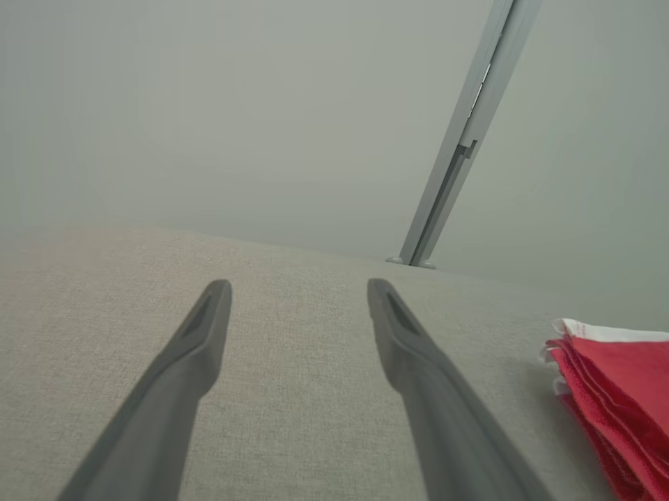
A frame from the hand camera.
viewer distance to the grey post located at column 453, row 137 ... 24.0 inches
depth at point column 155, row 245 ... 13.7 inches
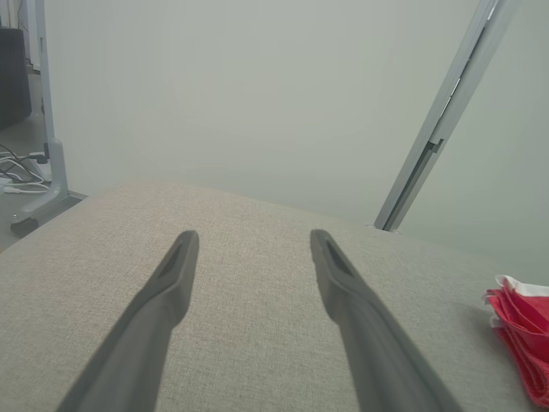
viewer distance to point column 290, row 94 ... 24.8 inches
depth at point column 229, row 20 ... 22.1 inches
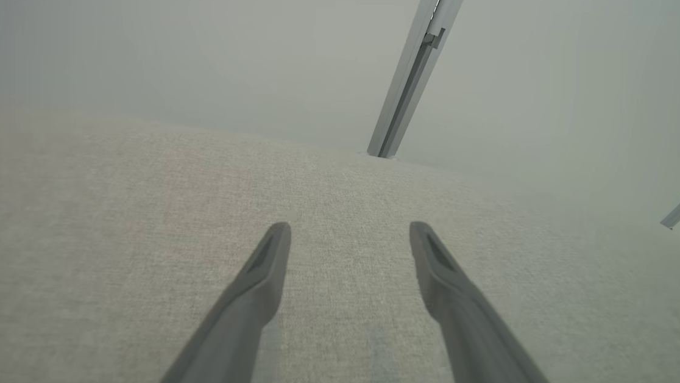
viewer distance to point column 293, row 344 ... 4.9 inches
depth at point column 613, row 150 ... 25.4 inches
